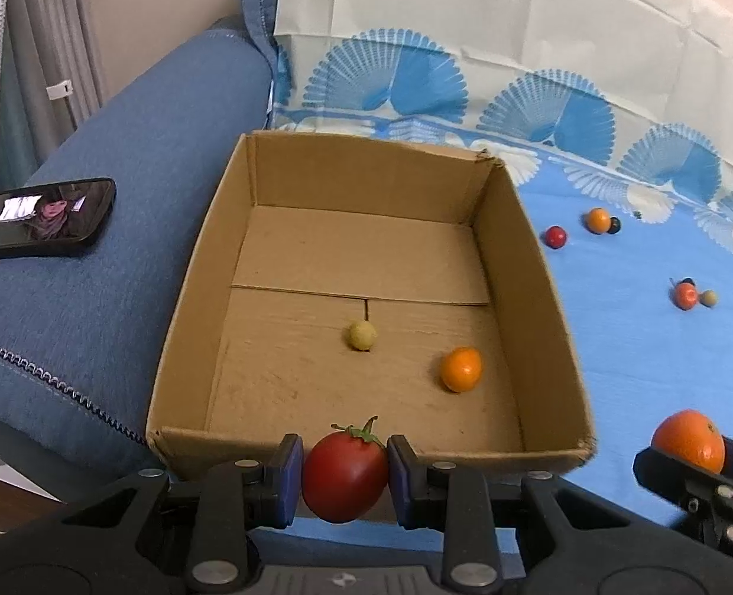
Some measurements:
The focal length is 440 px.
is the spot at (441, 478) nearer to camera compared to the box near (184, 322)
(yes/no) yes
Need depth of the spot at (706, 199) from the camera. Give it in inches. roughly 29.0 in
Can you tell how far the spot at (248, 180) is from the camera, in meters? roughly 0.471 m
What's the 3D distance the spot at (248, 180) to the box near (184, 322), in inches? roughly 9.3 in
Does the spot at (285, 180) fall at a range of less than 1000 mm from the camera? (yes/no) yes
